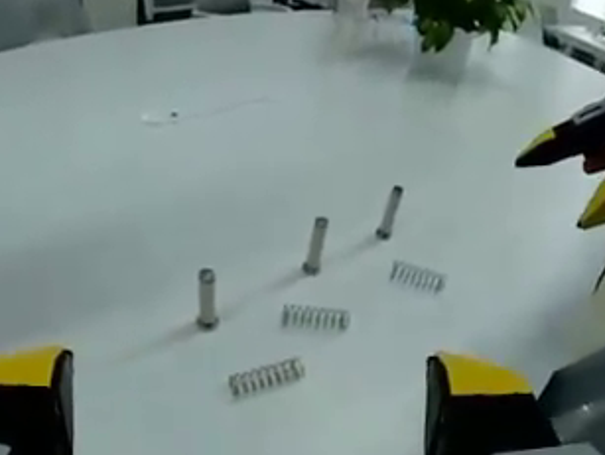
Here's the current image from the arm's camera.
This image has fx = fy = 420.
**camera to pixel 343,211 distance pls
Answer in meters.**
0.461 m.

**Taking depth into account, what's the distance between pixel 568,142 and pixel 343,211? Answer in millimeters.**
approx 249 mm

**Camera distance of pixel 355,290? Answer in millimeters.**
Close to 373 mm.

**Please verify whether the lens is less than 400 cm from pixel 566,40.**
yep

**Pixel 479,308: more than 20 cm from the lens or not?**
yep

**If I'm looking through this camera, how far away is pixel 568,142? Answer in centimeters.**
Depth: 31.7 cm.

